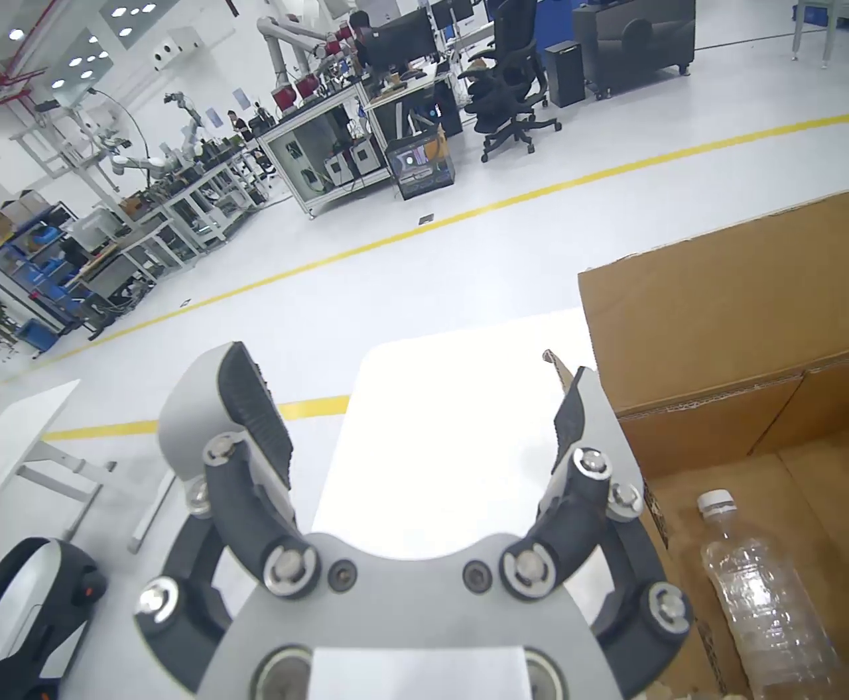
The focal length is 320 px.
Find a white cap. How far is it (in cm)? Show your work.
Pixel: (718, 496)
Edges: (697, 504), (732, 498)
Size in pixels = sqrt((732 - 697)^2 + (504 - 498)^2) = 36 px
Actual size: about 3.1 cm
Distance = focal length * actual size / size in pixels = 320 * 3.1 / 36 = 27.6 cm
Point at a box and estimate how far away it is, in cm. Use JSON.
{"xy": [720, 336], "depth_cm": 22.6}
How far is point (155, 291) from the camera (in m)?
3.987
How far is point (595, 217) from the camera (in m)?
1.640
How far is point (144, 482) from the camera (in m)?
1.625
